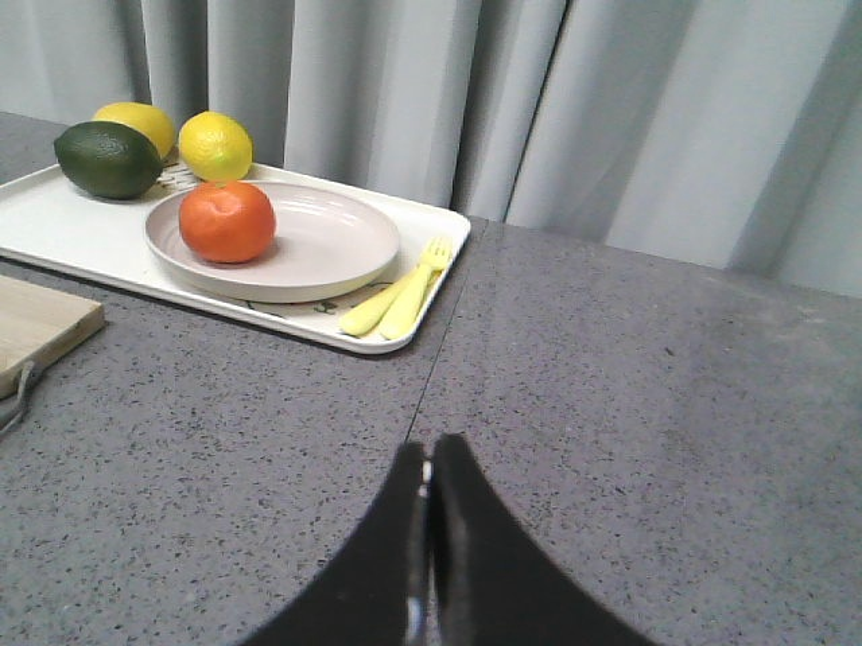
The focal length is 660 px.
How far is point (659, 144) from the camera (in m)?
0.621
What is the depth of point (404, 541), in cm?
8.1
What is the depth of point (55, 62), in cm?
70.5
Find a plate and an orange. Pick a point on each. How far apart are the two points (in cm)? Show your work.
Plate: pixel (337, 242), depth ≈ 59.2 cm
Orange: pixel (225, 216), depth ≈ 49.4 cm
Gap across the image ≈ 6.9 cm
Depth gap = 59.2 - 49.4 = 9.8 cm
Straight-line distance = √(gap across the image² + depth gap²) = √(6.9² + 9.8²) = 12.0 cm
